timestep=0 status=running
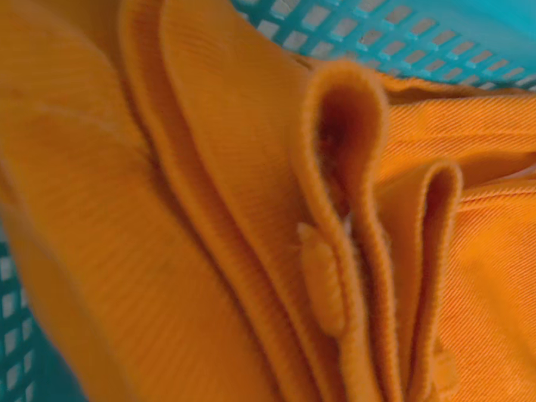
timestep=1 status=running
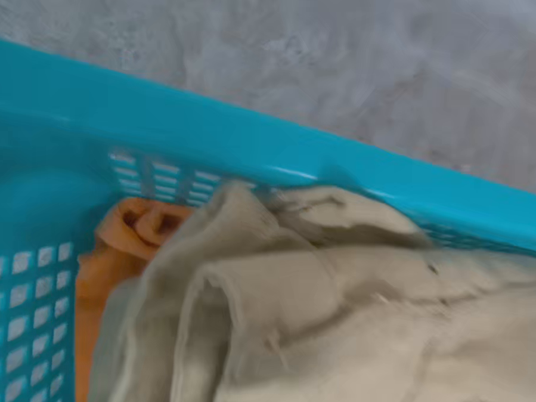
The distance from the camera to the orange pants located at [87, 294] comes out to 7.0 in.
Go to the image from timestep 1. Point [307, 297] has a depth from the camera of 4.6 in.
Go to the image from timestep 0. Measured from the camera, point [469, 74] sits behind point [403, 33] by 1.0 in.
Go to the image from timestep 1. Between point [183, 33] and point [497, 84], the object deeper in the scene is point [497, 84].
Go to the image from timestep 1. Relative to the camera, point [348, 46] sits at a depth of 8.2 in.
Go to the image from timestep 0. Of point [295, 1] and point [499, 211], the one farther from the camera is point [499, 211].
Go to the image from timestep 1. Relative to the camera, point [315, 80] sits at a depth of 8.1 in.
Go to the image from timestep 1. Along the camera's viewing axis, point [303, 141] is 4.1 in out.
